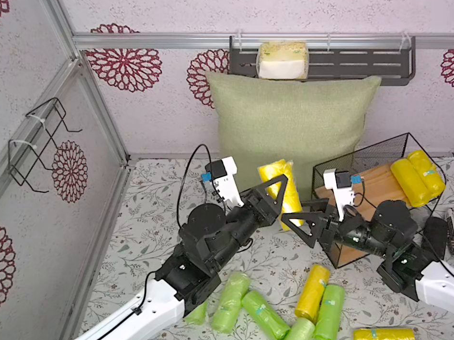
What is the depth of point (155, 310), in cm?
49.9
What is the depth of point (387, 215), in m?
0.577
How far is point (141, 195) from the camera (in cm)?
113.5
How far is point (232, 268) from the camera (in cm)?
97.2
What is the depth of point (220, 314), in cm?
85.4
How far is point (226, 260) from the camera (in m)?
0.593
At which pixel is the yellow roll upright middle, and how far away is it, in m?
(315, 279), 0.909 m
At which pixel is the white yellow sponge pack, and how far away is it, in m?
(277, 60), 0.921 m
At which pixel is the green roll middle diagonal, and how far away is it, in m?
(261, 312), 0.842 m
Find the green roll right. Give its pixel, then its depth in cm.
(331, 305), 86.4 cm
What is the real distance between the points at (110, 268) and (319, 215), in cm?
66.0
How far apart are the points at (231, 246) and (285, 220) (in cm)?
11.7
